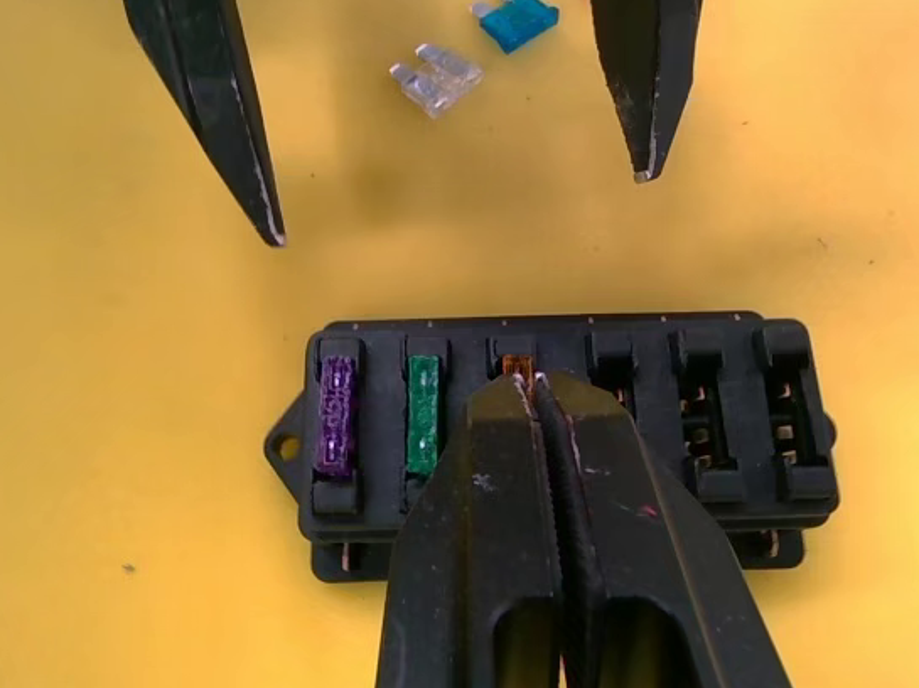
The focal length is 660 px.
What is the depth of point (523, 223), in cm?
15.2
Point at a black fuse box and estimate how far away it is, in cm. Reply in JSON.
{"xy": [717, 387], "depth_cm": 11.1}
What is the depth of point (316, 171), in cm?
15.4
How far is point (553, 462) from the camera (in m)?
0.076
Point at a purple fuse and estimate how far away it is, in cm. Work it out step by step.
Location: (334, 451)
Endpoints: (333, 478), (341, 356)
Span in pixels = √((341 - 333)² + (478 - 356)²) = 122 px
True span ≈ 1.9 cm
Distance = focal length × true span / span in pixels = 660 × 1.9 / 122 = 10.3 cm
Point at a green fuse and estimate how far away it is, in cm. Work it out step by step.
Location: (422, 451)
Endpoints: (421, 476), (424, 356)
Span in pixels = √((424 - 421)² + (476 - 356)²) = 120 px
True span ≈ 1.9 cm
Distance = focal length × true span / span in pixels = 660 × 1.9 / 120 = 10.4 cm
